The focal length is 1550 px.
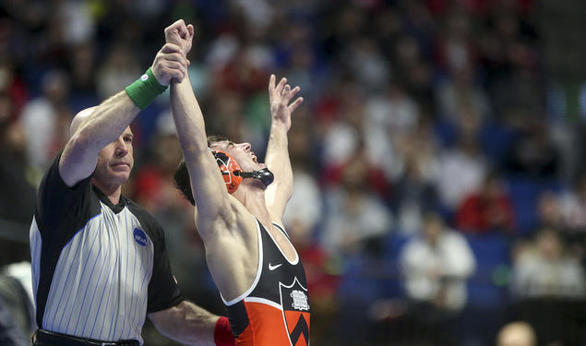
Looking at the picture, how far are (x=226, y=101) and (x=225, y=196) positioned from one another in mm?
11425

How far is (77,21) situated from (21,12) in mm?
841

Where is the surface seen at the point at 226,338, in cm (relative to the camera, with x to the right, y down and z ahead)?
(-40, 98, 923)

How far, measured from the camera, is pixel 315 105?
23391mm

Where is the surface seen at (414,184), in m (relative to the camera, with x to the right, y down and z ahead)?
(1.68, 0.17, 21.42)

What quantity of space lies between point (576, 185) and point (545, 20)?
7704 mm

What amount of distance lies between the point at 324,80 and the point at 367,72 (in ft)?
3.05

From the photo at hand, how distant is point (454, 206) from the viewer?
22.7 meters

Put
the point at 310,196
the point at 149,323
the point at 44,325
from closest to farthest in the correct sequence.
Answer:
the point at 44,325, the point at 149,323, the point at 310,196

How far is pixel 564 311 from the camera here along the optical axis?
1736cm

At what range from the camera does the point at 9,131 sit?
16.3m

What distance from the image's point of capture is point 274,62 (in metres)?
23.7

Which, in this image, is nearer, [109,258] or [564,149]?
[109,258]

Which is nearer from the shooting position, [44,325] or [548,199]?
[44,325]

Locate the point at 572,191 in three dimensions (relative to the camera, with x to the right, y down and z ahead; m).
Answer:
(4.33, 0.29, 23.98)

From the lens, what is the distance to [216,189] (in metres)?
8.20

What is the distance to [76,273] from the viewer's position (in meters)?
7.97

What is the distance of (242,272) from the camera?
8531 mm

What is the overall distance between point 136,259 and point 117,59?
12729 millimetres

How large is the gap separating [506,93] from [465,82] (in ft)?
3.94

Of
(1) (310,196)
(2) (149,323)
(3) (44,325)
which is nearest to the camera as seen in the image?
(3) (44,325)

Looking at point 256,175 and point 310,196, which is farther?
point 310,196

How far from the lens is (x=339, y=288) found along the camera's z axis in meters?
17.1
